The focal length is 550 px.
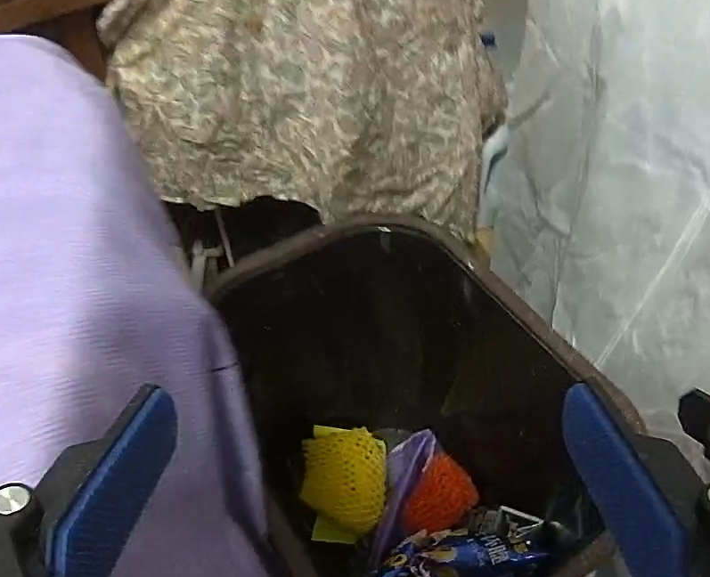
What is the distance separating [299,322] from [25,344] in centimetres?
31.1

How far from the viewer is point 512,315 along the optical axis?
1.140ft

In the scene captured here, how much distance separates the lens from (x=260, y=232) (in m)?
0.93

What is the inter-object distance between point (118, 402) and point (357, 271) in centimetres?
30.5

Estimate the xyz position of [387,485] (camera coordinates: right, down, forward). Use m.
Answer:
(0.031, 0.192, 0.507)

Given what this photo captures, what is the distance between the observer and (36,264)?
161 millimetres

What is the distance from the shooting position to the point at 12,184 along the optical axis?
0.625 ft

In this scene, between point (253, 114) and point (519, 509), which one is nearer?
point (519, 509)

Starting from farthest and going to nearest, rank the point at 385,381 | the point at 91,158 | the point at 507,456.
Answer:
1. the point at 385,381
2. the point at 507,456
3. the point at 91,158

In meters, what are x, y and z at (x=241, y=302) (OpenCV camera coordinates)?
(-0.083, 0.011, 0.398)

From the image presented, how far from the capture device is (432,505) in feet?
1.59

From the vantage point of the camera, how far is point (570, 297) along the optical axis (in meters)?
0.58

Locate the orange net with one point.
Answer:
(444,483)

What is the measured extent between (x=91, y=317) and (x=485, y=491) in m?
0.43

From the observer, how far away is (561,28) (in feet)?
1.63

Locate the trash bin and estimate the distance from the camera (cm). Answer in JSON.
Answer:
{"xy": [556, 345], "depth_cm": 32.5}

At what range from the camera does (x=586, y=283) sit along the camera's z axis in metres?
0.56

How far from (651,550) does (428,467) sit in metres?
0.46

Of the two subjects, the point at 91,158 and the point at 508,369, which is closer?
the point at 91,158
